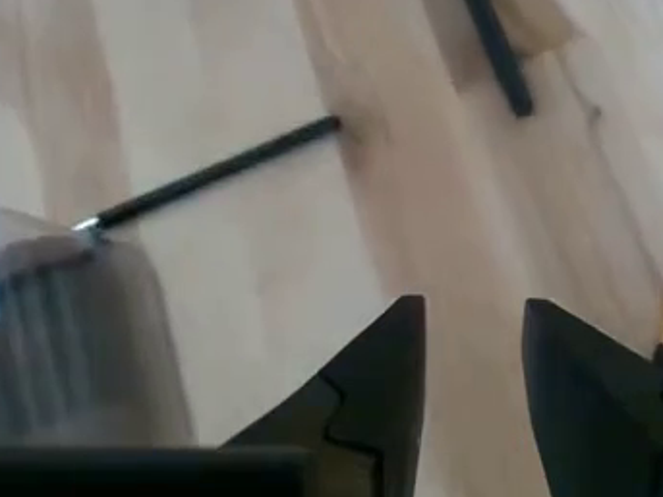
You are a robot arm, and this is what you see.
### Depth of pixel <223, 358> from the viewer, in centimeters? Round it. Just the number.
22

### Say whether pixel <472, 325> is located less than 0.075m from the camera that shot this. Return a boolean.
False

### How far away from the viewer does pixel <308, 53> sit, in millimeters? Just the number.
218

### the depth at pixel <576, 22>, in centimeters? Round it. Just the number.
17

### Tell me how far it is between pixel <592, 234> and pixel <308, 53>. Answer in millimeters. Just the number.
115

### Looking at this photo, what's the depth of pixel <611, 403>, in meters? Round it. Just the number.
0.07

